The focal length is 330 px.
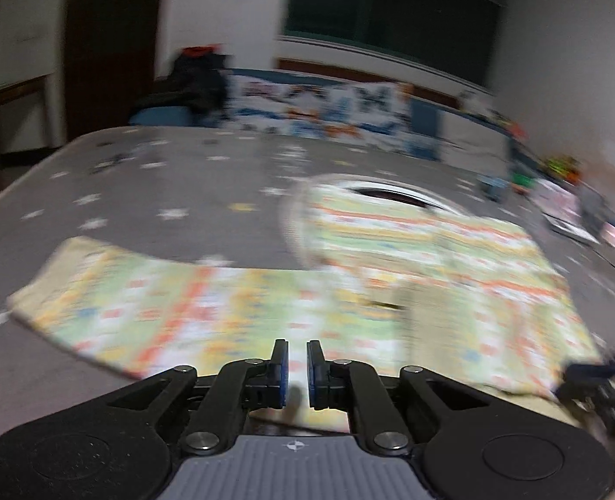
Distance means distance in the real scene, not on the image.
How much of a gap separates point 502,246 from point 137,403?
1.477 ft

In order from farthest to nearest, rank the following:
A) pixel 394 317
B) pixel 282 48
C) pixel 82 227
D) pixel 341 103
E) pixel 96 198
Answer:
pixel 282 48 → pixel 341 103 → pixel 96 198 → pixel 82 227 → pixel 394 317

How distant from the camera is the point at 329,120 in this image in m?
1.863

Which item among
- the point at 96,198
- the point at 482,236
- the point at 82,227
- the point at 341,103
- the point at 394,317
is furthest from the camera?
the point at 341,103

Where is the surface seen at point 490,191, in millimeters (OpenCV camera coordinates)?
(361, -119, 563)

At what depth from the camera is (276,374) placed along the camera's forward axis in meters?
0.104

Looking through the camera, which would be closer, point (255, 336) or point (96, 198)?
point (255, 336)

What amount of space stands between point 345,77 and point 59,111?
2.252m

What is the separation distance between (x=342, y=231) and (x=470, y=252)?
16.6 centimetres

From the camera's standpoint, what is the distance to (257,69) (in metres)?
1.930

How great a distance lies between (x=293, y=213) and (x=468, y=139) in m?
2.117

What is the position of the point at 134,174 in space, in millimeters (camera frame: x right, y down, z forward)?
(-239, -109, 399)

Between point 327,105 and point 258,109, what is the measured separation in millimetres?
416

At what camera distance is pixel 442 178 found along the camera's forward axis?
59.5 centimetres

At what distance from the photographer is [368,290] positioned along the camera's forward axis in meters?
0.261

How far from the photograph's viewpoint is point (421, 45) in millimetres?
2449

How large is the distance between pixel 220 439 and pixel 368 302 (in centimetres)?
20.1

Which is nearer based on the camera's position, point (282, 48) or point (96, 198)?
point (96, 198)

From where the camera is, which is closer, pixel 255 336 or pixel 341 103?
pixel 255 336

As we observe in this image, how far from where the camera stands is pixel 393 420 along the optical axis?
2.60 inches

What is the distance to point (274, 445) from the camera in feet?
0.187

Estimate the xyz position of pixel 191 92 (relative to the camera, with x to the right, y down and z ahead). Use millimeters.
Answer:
(-554, -774, 1373)

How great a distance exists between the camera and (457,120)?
1973mm
